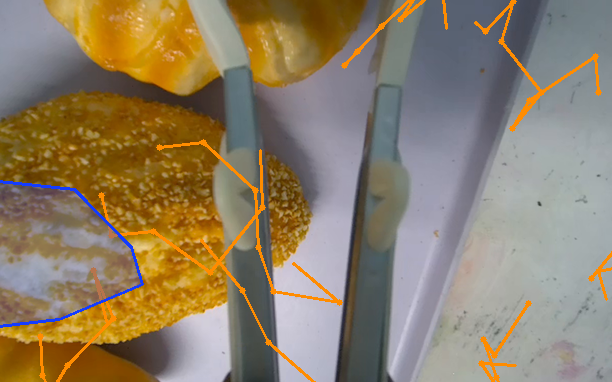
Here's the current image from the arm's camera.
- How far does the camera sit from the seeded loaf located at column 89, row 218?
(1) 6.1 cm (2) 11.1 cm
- 2
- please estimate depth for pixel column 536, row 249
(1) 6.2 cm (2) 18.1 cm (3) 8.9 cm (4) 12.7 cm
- 2
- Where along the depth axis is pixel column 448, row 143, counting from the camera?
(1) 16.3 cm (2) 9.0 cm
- 1
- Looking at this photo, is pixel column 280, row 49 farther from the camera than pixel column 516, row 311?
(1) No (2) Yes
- 1
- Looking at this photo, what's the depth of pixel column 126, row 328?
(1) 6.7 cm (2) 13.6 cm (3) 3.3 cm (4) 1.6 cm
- 2
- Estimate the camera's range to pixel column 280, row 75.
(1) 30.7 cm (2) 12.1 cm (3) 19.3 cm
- 2
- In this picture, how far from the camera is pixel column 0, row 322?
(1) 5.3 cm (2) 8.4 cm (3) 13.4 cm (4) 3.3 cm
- 3
